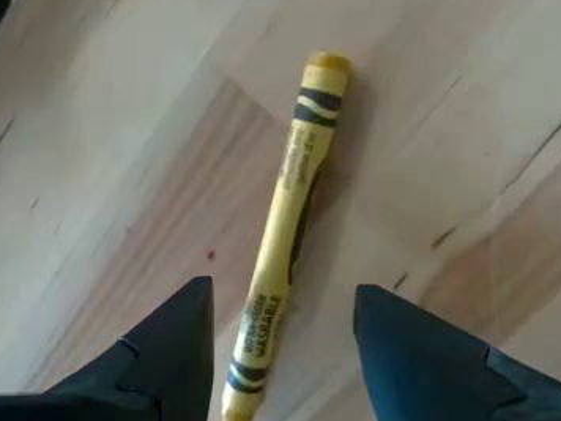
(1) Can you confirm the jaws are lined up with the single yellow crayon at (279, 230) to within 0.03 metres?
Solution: yes
